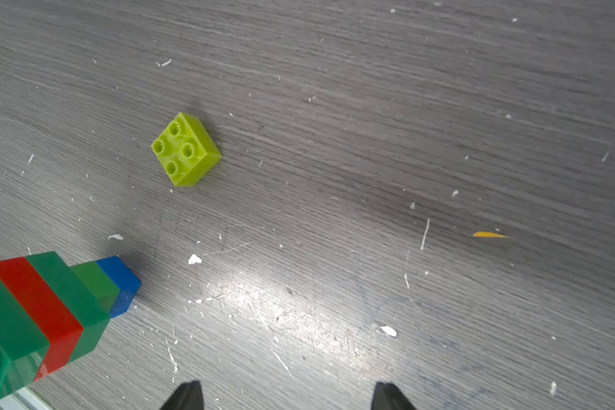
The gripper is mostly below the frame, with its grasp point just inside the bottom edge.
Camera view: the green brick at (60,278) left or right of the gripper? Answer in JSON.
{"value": "left"}
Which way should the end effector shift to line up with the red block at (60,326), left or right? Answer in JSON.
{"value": "left"}
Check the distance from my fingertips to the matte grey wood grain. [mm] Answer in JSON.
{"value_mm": 156}
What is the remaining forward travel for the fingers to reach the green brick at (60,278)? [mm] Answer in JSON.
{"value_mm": 100}
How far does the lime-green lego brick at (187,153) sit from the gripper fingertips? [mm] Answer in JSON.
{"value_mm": 156}
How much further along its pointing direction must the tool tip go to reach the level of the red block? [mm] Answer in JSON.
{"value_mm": 72}
